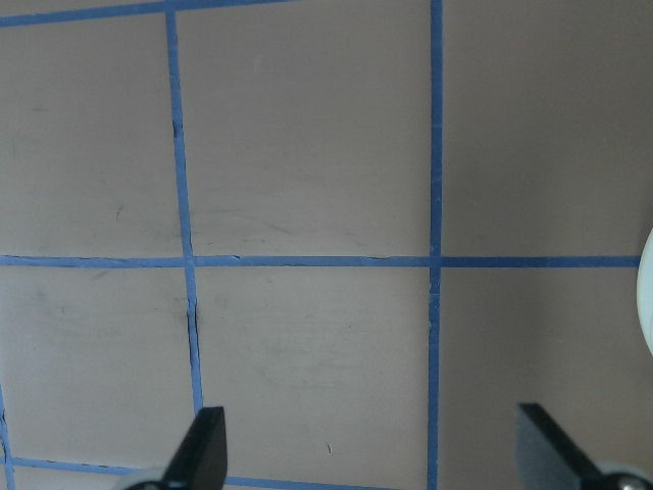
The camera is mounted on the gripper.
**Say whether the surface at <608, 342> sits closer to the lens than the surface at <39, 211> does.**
yes

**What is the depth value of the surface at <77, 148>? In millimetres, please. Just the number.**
475

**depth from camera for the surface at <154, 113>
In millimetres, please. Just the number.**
457

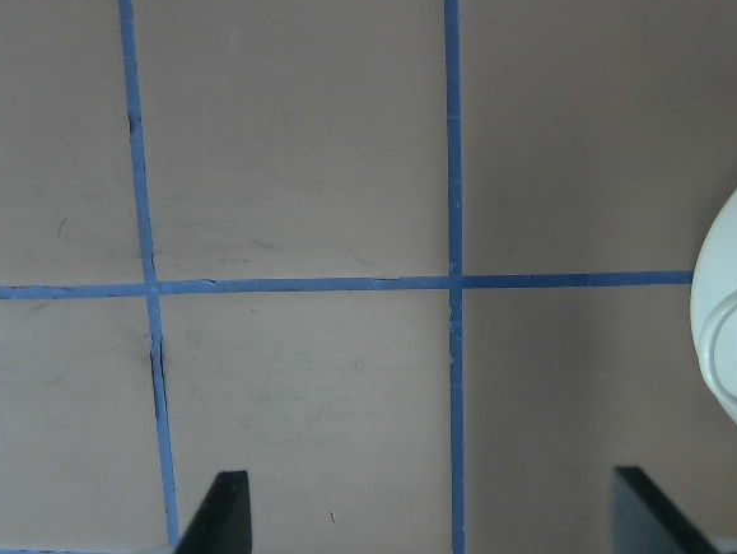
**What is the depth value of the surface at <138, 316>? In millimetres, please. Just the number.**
483

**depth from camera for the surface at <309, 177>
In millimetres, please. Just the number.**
448

